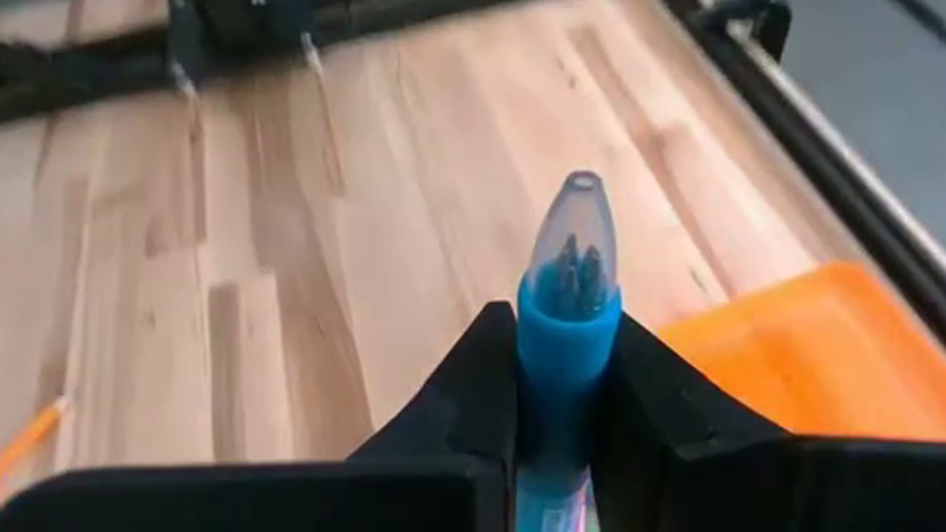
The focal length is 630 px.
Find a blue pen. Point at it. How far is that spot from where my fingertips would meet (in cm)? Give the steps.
Where the fingertips would meet: pixel (542, 325), depth ≈ 10.9 cm
Blue pen: pixel (568, 293), depth ≈ 7.6 cm
Ahead = object depth - fingertip depth = 7.6 - 10.9 = -3.3 cm
Right of the fingertips ≈ 0.0 cm
Down from the fingertips ≈ -0.9 cm
Straight-line distance = √(ahead² + right² + down²) = √((-3.3)² + 0.0² + (-0.9)²) = 3.4 cm
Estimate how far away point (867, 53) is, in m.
1.918
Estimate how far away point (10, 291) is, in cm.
42.0
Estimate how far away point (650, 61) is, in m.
0.524
